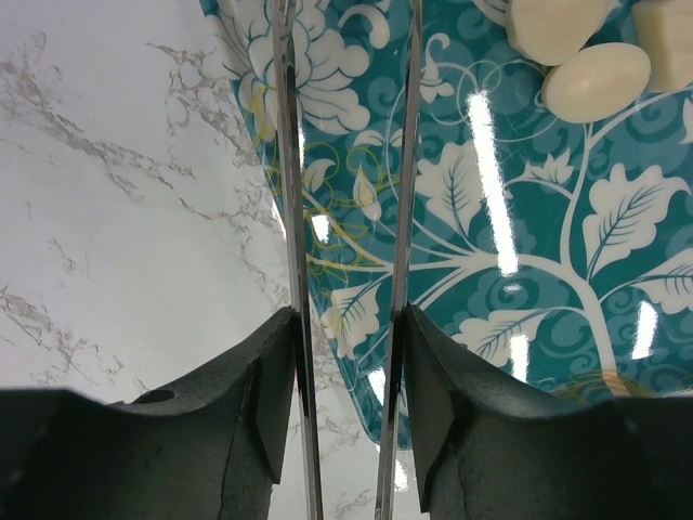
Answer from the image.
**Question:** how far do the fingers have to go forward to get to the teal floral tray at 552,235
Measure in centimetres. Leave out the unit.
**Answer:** 5.9

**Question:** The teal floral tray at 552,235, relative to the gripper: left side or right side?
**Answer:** right

